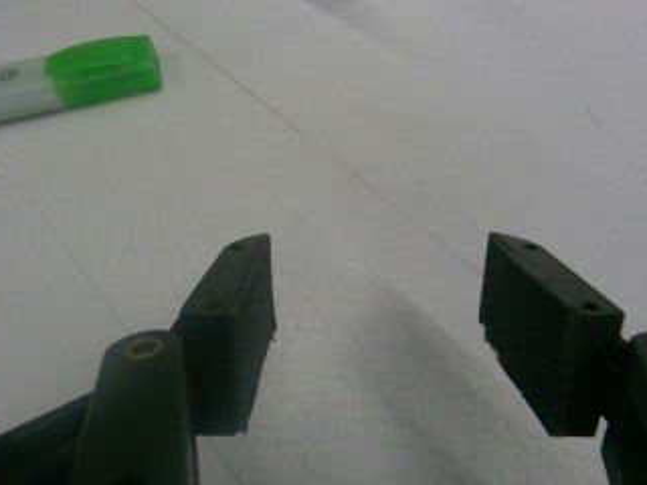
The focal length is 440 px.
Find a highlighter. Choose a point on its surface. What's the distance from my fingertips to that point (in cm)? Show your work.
Where the fingertips would meet: at (373, 267), depth ≈ 11.2 cm
Highlighter: at (31, 83), depth ≈ 17.4 cm
Forward = object depth − fingertip depth = 17.4 − 11.2 = 6.2 cm
Right of the fingertips ≈ -13.1 cm
Down from the fingertips ≈ -7.0 cm
Straight-line distance = √(forward² + right² + down²) = √(6.2² + (-13.1)² + (-7.0)²) = 16.1 cm
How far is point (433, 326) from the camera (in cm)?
13.8
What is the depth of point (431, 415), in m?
0.126
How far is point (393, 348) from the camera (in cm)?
13.5
